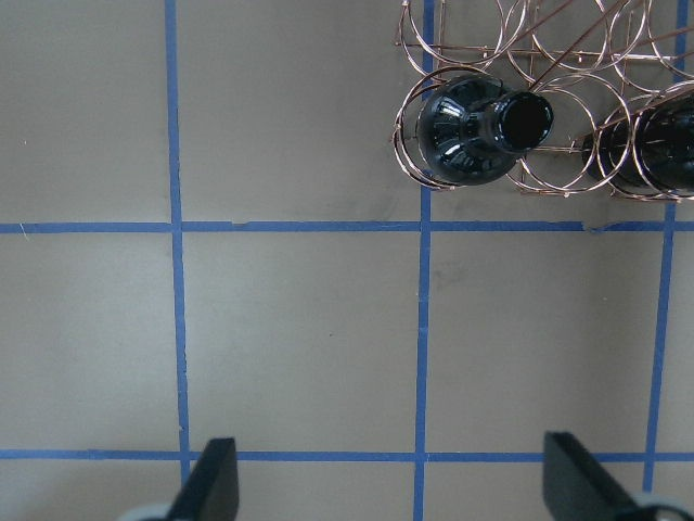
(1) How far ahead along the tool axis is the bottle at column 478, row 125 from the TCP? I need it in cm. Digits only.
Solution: 13.4
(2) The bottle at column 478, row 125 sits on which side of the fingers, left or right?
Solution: right
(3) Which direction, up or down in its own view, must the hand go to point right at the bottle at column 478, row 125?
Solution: up
